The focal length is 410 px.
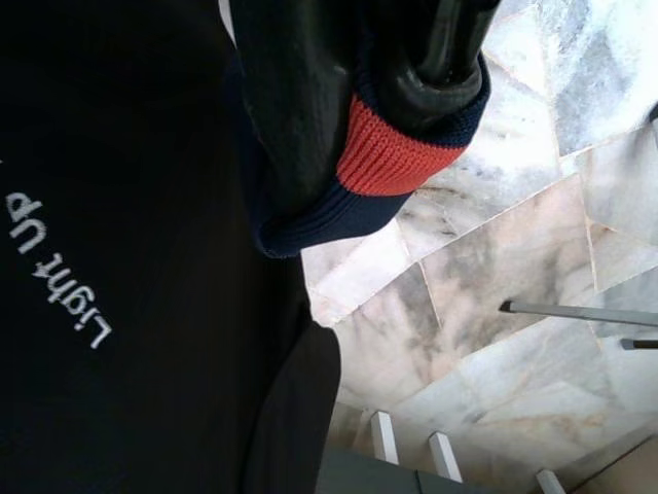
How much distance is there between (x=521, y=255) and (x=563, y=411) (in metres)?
0.548

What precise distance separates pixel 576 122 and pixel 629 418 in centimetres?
89.7

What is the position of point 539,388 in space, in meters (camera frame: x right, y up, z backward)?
(0.545, -0.353, -1.067)

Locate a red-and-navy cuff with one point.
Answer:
[396,155]

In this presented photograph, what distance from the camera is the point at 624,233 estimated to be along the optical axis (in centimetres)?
84.8

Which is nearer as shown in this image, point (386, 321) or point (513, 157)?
point (513, 157)

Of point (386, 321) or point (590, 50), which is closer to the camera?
point (590, 50)

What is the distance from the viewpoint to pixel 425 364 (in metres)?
1.010

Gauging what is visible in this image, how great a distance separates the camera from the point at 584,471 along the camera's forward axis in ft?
4.140

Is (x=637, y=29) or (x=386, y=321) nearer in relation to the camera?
(x=637, y=29)

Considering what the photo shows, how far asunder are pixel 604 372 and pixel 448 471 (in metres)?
0.470

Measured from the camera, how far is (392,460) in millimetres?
961

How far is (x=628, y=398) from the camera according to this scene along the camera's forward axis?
1.101 metres

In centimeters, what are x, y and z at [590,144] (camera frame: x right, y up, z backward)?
(47.5, 19.6, -74.8)

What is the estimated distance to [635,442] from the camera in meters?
1.197

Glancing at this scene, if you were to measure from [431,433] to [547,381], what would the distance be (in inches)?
13.32

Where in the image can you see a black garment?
[123, 257]

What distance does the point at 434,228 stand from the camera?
0.823m

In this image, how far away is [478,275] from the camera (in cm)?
88.5
